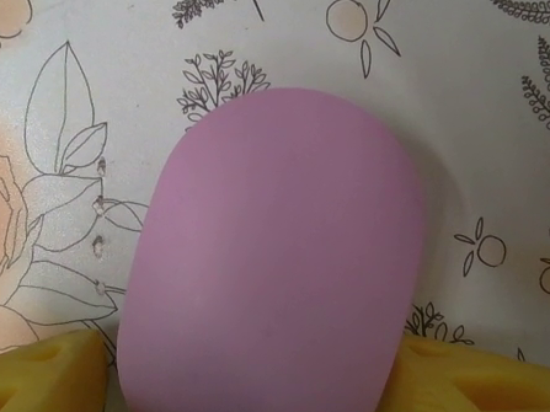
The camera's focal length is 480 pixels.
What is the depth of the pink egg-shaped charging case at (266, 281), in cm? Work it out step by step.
Physical span ≈ 4.5 cm
Endpoints: (135, 254), (408, 310)
Span in the image = √((408 − 135)² + (310 − 254)²) = 279 px
Depth = focal length × physical span / span in the image = 480 × 4.5 / 279 = 7.7 cm
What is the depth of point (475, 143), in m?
0.091
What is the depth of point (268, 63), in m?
0.092
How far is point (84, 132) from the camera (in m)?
0.094
